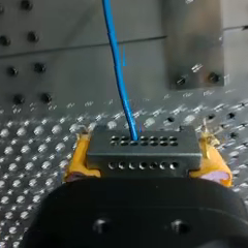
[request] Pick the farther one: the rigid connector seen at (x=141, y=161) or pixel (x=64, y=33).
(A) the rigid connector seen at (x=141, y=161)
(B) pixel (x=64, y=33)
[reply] B
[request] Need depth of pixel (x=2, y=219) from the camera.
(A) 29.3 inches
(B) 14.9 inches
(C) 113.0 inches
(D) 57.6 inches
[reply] B
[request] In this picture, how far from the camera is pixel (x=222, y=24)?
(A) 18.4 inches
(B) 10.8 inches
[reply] B
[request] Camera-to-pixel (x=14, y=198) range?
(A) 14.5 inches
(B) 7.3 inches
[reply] A
